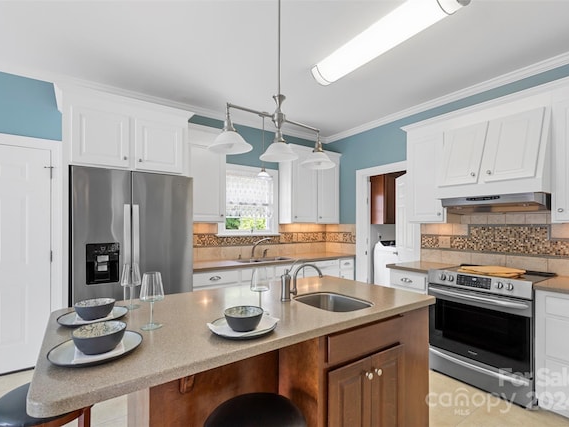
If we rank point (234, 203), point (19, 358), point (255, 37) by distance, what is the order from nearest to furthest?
point (255, 37), point (19, 358), point (234, 203)

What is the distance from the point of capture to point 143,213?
9.11ft

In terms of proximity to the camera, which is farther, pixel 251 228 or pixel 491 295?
pixel 251 228

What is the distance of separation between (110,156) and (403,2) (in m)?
2.57

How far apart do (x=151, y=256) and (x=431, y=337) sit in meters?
2.65

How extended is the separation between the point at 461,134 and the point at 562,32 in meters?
0.95

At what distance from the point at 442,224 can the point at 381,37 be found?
2.31 meters

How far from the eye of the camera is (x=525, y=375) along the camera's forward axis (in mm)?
2320

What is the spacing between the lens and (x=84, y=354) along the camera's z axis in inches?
41.4

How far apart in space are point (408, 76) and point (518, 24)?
2.93ft

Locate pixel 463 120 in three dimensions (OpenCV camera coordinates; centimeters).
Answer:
(170, -88, 299)

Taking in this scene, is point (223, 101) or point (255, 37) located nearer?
point (255, 37)

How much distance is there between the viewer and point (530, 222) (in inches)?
112

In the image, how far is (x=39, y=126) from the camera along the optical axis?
2.90 metres

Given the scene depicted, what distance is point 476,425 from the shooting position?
215cm

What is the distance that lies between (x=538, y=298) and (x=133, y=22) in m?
3.48

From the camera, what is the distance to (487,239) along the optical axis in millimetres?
3162

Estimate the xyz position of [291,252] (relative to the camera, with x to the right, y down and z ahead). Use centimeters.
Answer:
(10, 59, 470)

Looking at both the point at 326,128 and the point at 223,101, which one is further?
the point at 326,128

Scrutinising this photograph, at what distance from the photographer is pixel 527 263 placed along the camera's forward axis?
287 centimetres

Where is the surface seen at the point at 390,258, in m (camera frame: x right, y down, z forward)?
(1.47, 0.62, 4.36)

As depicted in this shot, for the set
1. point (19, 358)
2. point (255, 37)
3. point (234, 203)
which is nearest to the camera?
point (255, 37)

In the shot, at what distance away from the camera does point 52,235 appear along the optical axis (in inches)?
116
